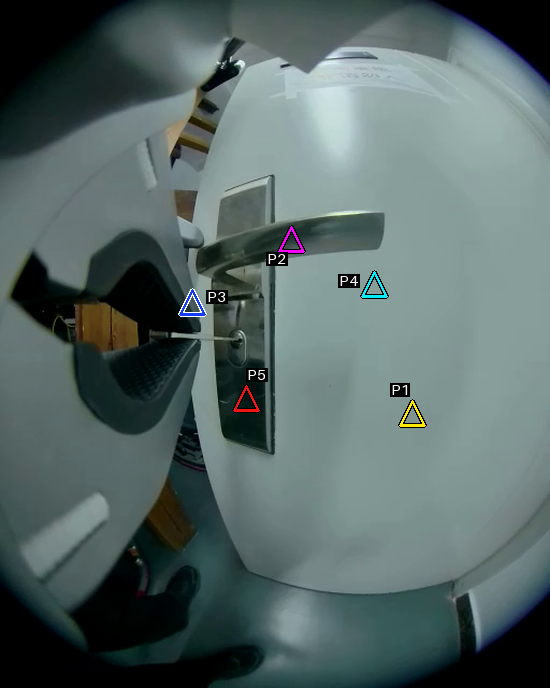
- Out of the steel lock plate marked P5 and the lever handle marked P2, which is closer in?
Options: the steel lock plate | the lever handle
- the lever handle
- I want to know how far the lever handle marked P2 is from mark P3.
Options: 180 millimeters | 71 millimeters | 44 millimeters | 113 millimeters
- 71 millimeters
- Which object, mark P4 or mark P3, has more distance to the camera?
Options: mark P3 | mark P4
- mark P4
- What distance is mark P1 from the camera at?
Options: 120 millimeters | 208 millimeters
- 120 millimeters
